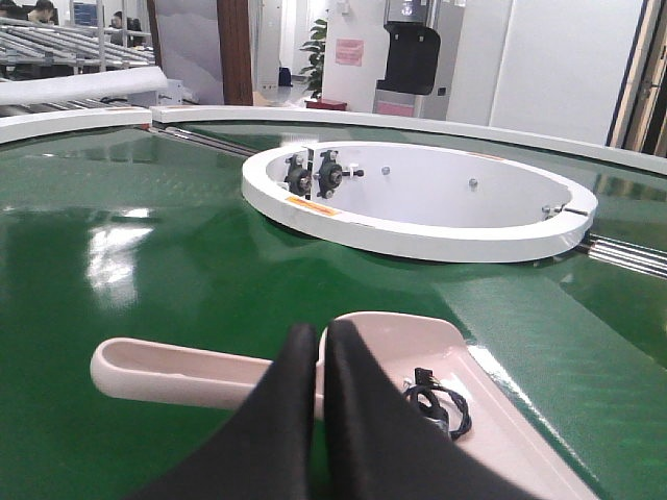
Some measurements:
The camera is separated from the surface at x=396, y=198 by 1.171 m.
The surface at x=444, y=327 lies at roughly 0.436 m from the camera.
The distance from the camera to the surface at x=357, y=390 comes out to 0.085 m.
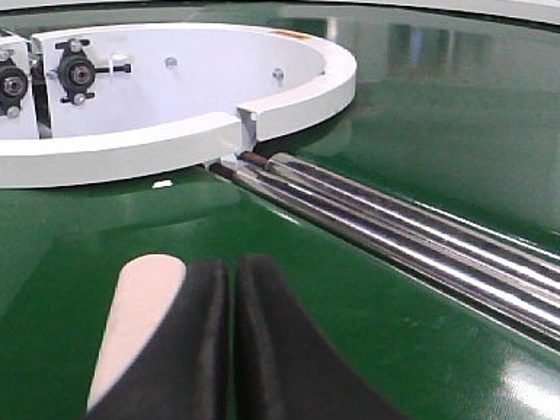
The camera is separated from the surface at x=313, y=262 by 0.521 m.
The surface at x=205, y=29 lies at roughly 1.126 m from the camera.
The distance from the camera to the surface at x=188, y=255 comes out to 0.529 m.
